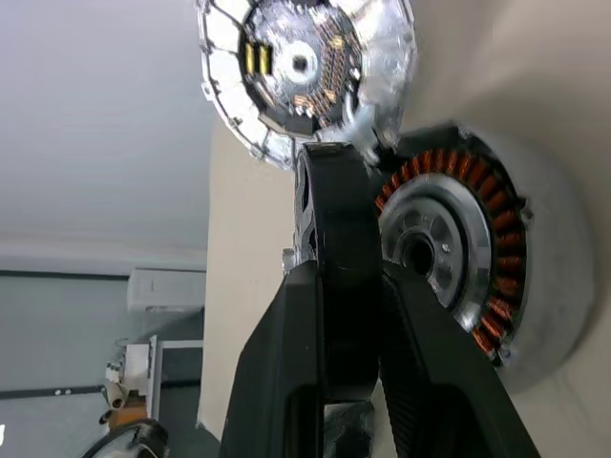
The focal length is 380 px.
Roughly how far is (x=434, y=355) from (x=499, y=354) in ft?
0.17

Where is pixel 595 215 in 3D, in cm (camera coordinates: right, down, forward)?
(7.7, -0.4, 9.9)

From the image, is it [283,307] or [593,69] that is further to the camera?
[593,69]

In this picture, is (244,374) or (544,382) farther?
(544,382)

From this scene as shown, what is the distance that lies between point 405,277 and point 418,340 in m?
0.02

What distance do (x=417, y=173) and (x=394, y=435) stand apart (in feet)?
0.30

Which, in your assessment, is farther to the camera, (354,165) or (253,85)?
(253,85)

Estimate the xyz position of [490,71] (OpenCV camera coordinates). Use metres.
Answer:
(0.066, -0.056, 0.131)

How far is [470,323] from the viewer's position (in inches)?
4.34

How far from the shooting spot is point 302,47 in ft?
0.48

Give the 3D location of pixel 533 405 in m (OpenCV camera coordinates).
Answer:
(0.070, 0.052, 0.114)

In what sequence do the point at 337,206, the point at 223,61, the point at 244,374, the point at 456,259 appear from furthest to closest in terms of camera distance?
the point at 223,61
the point at 456,259
the point at 337,206
the point at 244,374

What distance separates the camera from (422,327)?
0.07 meters

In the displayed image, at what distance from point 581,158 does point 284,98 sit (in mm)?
108

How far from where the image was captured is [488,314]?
105 mm

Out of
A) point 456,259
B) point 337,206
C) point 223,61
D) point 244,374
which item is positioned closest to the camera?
point 244,374

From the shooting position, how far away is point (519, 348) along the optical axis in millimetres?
99

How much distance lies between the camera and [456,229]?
116 millimetres

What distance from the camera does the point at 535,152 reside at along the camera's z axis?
0.11 m

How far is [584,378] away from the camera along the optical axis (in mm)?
101

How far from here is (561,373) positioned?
0.11 metres

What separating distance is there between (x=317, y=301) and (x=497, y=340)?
0.06m
